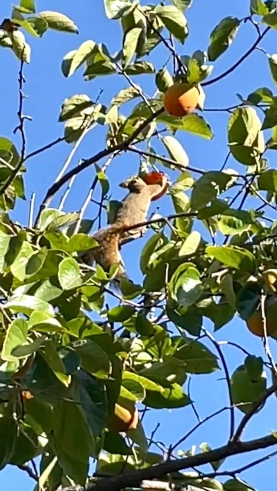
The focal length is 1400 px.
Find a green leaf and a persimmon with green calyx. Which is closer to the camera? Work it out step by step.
Green leaf: pixel (73, 431), depth: about 200.8 cm
Persimmon with green calyx: pixel (181, 99), depth: about 246.5 cm
Comparison: 200.8 < 246.5
Closer: green leaf
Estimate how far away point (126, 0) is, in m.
2.512
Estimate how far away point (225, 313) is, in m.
2.322
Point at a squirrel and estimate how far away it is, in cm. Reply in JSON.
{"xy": [123, 221], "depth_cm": 277.7}
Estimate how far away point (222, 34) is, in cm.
247.2
